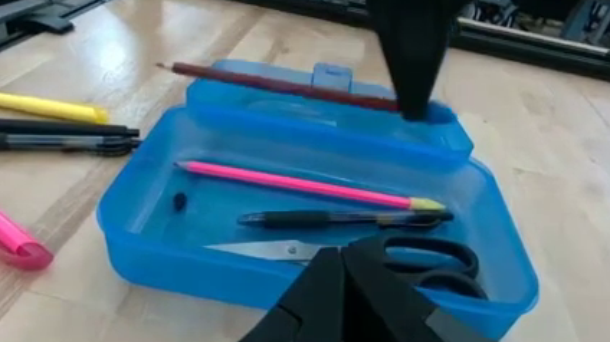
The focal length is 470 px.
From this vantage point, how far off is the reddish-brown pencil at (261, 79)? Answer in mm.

408 mm

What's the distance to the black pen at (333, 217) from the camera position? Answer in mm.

278 mm

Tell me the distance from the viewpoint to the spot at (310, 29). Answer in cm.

59.4 cm

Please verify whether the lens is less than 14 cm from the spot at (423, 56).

No

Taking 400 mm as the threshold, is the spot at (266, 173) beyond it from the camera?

No

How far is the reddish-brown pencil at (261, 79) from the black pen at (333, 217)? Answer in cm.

17.8 cm

